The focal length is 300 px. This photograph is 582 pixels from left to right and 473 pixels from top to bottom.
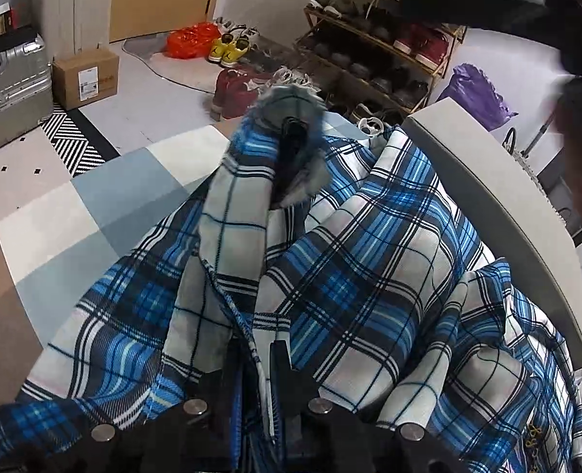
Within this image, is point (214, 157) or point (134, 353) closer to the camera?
point (134, 353)

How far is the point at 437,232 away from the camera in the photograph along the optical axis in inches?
8.07

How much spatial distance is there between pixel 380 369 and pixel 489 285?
0.341ft

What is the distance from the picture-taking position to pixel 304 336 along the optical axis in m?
0.161

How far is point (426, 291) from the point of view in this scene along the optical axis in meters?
0.186

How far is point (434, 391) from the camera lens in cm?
14.6

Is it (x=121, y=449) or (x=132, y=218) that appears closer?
(x=121, y=449)

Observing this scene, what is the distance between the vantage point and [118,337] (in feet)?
0.423

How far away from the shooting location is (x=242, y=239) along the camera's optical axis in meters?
0.141

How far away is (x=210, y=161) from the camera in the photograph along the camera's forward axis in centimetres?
25.1

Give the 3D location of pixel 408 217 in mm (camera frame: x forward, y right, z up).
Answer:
(207, 87, 15)

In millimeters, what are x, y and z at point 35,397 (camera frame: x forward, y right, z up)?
(89, -125, -77)

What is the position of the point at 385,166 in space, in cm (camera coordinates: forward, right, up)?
(23.4, 7.9, 5.9)

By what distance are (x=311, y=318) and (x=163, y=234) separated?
100mm

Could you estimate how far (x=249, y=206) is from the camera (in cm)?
14.4

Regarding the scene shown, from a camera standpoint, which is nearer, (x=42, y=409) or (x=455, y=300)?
(x=42, y=409)

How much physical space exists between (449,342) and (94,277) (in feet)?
0.777

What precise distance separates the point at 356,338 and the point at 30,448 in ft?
0.623

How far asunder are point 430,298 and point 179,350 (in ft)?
0.532

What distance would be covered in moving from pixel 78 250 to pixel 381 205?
0.217m

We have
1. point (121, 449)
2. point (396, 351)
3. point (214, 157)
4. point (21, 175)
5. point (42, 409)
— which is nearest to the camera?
point (121, 449)

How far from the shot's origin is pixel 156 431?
6.1 centimetres

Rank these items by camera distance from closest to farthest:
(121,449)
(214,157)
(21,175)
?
(121,449) < (214,157) < (21,175)
